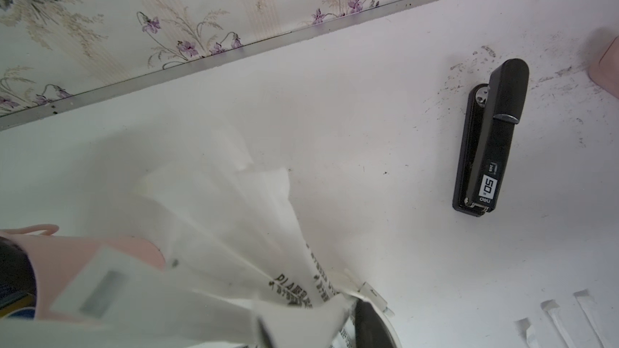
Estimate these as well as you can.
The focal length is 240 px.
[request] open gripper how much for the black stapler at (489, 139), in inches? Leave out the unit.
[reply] 2.1
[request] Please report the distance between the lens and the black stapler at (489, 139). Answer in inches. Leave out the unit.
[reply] 9.4
